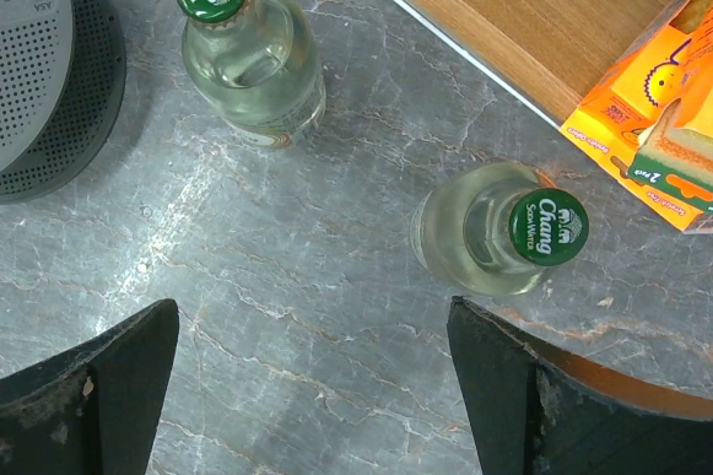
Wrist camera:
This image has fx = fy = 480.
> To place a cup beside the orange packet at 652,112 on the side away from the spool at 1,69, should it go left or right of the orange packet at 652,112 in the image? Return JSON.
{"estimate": "right"}
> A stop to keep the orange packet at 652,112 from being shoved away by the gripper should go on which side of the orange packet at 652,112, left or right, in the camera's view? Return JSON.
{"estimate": "right"}
